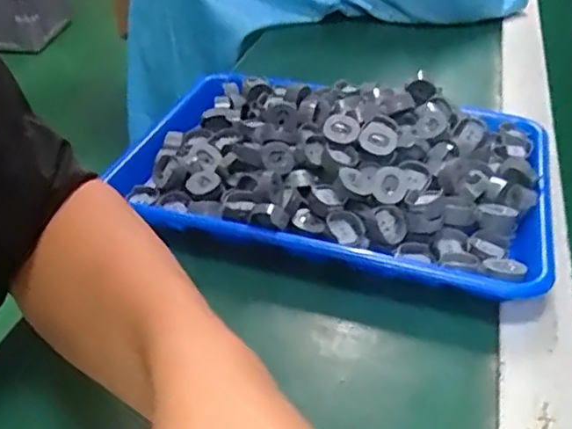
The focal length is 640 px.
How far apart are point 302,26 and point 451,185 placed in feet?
1.551

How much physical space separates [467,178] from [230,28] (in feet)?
1.587

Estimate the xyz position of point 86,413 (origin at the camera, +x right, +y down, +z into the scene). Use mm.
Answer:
(-108, 108, 348)

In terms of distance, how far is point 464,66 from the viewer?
0.815 m

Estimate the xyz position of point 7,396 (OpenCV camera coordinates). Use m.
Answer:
(-0.156, 0.102, 0.359)

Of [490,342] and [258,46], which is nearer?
[490,342]

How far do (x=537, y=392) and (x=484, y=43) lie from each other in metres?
0.570

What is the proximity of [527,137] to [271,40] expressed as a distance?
0.431 metres

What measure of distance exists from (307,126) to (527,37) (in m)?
0.514

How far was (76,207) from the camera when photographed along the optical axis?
338 millimetres

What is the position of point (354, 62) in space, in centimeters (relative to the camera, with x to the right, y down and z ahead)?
(9.2, -20.5, 87.0)

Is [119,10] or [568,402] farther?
[119,10]

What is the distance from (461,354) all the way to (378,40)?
0.580m

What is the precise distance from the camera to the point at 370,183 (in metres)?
0.478

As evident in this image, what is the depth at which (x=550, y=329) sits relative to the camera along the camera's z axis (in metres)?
0.416

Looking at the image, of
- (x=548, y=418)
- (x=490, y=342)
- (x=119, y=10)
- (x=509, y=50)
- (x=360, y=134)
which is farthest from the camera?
(x=119, y=10)

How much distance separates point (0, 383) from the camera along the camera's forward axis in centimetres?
36.3

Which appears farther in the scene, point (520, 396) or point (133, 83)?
point (133, 83)

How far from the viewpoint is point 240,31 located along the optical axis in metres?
0.876

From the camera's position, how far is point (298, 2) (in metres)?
0.886

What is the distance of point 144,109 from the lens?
1149mm

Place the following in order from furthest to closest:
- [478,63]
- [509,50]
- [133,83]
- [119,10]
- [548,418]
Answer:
[119,10] > [133,83] > [509,50] > [478,63] > [548,418]

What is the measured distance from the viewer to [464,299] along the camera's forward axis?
437mm
